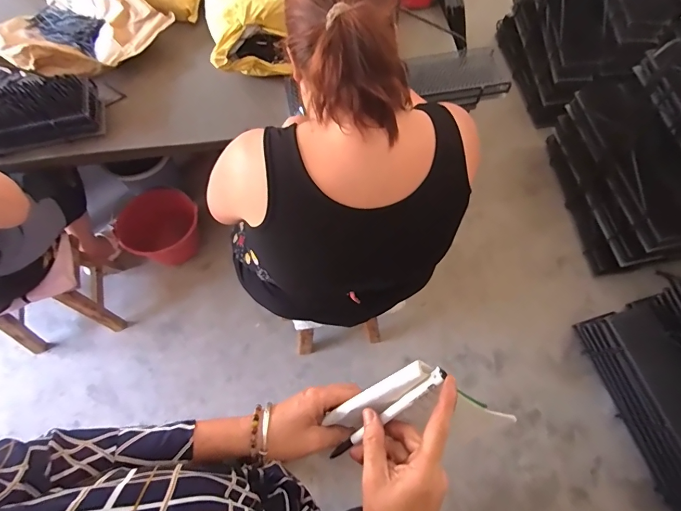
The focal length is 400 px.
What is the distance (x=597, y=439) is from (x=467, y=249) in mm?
791

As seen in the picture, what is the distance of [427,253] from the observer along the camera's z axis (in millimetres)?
853

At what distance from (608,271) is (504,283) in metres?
0.397

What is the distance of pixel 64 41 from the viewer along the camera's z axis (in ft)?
4.136

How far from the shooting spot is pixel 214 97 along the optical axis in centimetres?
116.2

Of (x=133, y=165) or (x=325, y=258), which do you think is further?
(x=133, y=165)

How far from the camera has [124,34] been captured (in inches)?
49.21

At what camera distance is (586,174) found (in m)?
1.453

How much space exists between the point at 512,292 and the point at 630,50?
1051 millimetres

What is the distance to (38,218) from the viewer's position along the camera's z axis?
3.743 feet

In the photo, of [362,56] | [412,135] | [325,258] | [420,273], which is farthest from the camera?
[420,273]

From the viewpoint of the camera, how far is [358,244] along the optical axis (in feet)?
2.651

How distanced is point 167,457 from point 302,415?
127 millimetres

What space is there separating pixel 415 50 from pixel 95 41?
986mm

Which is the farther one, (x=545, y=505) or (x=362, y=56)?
(x=545, y=505)

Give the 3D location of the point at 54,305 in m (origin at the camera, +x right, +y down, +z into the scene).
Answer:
(-1.099, 0.193, 1.534)

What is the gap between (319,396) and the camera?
0.400 meters

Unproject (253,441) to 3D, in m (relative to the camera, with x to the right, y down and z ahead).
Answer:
(-0.083, 0.177, 0.378)

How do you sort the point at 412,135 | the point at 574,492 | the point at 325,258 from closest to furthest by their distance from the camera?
the point at 412,135 < the point at 325,258 < the point at 574,492

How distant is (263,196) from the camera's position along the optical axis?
0.648 m

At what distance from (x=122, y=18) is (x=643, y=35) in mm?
1854

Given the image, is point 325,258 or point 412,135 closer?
point 412,135

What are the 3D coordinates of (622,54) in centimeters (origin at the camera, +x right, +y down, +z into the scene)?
(112.0, -79.6, 157.7)
